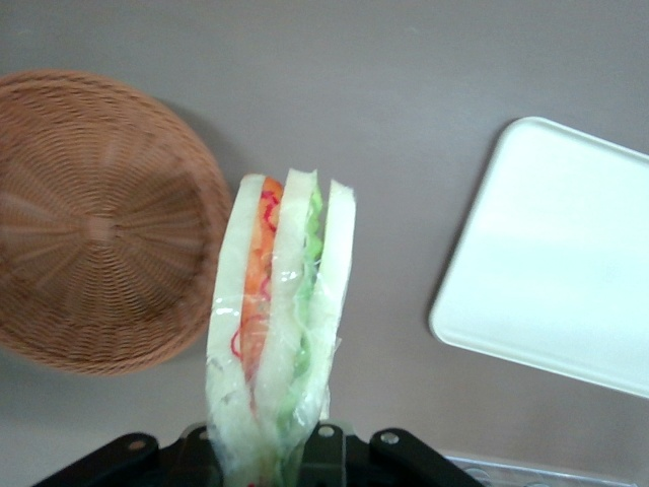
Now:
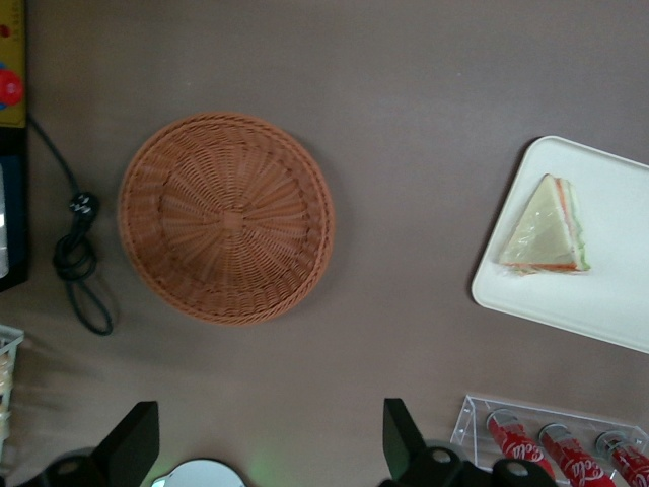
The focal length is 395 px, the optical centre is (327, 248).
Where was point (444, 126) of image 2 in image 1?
[391, 102]
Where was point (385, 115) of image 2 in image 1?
[310, 84]
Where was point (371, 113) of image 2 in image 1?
[291, 81]
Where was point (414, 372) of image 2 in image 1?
[357, 425]
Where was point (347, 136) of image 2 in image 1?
[258, 113]
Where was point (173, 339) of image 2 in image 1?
[31, 388]
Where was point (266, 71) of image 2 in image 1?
[139, 17]
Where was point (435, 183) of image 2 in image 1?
[380, 179]
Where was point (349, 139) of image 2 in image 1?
[261, 117]
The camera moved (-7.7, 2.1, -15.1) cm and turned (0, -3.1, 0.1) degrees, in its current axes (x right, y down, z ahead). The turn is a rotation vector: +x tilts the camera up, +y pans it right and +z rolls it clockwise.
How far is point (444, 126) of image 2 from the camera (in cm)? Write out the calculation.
In image 1: (391, 102)
Lens distortion: small
With the camera's turn undone = (391, 102) rotated by (0, 3.1, -0.1) degrees = (413, 100)
Shift in x = 413 - 444 = -31 px
Pixels from centre = 413 - 327 = 86 px
Depth = (focal length × move right - pixels from centre × move ahead) / shift = (395 × (-7.7) - 86 × (-15.1)) / (-31) = (-3041.5 - (-1298.6)) / (-31) = -1742.9 / (-31) = 56.2 cm
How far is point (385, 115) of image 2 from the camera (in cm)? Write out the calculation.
In image 1: (310, 84)
Lens distortion: small
With the camera's turn undone = (310, 84) rotated by (0, 3.1, -0.1) degrees = (331, 84)
Shift in x = 331 - 385 = -54 px
Pixels from centre = 331 - 327 = 4 px
Depth = (focal length × move right - pixels from centre × move ahead) / shift = (395 × (-7.7) - 4 × (-15.1)) / (-54) = (-3041.5 - (-60.4)) / (-54) = -2981.1 / (-54) = 55.2 cm
